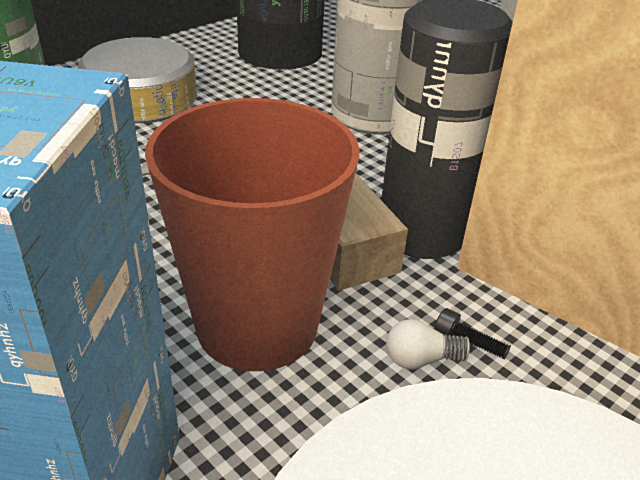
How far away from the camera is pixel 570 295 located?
338 millimetres

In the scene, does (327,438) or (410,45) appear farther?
(410,45)

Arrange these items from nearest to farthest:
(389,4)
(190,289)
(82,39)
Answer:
(190,289) → (389,4) → (82,39)

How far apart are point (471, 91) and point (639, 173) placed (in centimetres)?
8.3

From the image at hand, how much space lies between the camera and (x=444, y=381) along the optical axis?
294 mm

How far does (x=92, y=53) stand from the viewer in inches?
19.68

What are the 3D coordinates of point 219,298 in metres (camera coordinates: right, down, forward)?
(-0.042, 0.024, 0.277)

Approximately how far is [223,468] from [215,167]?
0.134 meters

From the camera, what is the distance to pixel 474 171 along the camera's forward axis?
1.142 feet

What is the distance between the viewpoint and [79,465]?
0.598 feet

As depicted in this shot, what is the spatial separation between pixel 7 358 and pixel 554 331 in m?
0.268

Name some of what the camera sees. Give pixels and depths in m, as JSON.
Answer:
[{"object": "can", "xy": [149, 74], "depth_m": 0.476}, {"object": "bulb", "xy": [423, 345], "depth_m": 0.303}]

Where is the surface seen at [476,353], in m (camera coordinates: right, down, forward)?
(0.077, 0.056, 0.327)

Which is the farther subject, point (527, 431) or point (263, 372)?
point (263, 372)

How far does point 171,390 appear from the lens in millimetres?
259

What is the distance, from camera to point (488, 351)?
322 mm

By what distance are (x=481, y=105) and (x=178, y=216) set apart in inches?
6.23

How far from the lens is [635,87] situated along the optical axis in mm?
271
